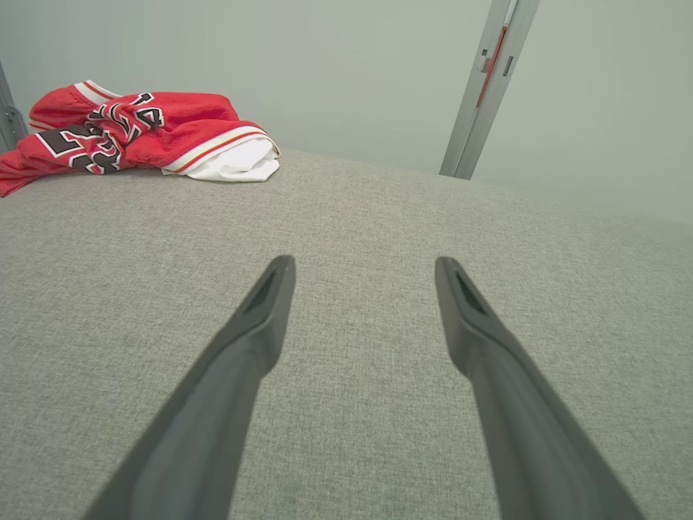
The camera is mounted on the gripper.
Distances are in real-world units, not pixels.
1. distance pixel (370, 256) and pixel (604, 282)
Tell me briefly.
approx 21.5 centimeters
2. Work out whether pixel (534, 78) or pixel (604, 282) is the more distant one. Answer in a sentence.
Pixel (534, 78) is more distant.
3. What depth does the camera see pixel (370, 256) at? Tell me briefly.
29.4 centimeters.
